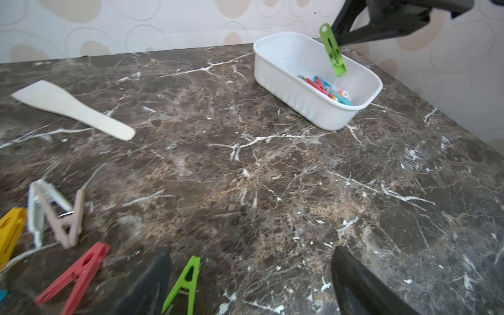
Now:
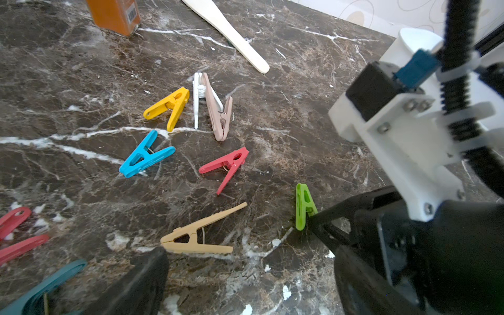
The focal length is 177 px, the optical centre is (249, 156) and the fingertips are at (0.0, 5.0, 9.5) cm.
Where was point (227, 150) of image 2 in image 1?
[83, 253]
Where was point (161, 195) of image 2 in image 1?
out of view
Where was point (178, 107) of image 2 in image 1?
[5, 236]
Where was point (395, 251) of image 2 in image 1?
out of view
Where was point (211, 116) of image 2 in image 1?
[51, 225]
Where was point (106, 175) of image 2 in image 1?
out of view
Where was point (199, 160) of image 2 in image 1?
[45, 284]
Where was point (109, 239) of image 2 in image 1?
out of view
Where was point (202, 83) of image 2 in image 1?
[38, 192]
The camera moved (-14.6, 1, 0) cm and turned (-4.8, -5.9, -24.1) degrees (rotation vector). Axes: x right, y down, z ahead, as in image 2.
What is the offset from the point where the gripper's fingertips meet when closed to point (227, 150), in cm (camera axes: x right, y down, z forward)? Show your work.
In image 1: (83, 253)
Lens distortion: small
Without the rotation = (83, 253) rotated by (4.8, 5.9, 24.1) degrees = (99, 164)
Shift in x = 99 − 227 = -128 px
Pixels from centre = 99 − 249 = -150 px
Depth = (focal length × move right − pixels from centre × move ahead) / shift = (177 × (-14.6) − (-150) × 0) / (-128) = (-2584.2 − 0) / (-128) = -2584.2 / (-128) = 20.2 cm
Right of the camera = (x − centre x) × depth / focal length = (227 − 249) × 20.2 / 177 = -2.5 cm
Down from the camera = (y − centre y) × depth / focal length = (150 − 156) × 20.2 / 177 = -0.7 cm
From the fingertips = (right, down, depth) − fingertips = (-2.5, -0.7, 20.2) − (0.0, 5.0, 9.5) = (-2.5, -5.7, 10.7) cm
Would closing now pinch that exact spot? no
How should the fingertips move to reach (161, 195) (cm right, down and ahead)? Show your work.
In image 1: out of view, so can't triangulate
Depth ≈ 16.7 cm
Right of the camera ≈ -8.3 cm
Down from the camera ≈ 3.4 cm
From the fingertips = (right, down, depth) − fingertips = (-8.3, 3.4, 16.7) − (0.0, 5.0, 9.5) = (-8.3, -1.6, 7.2) cm
Would closing now pinch that exact spot? no
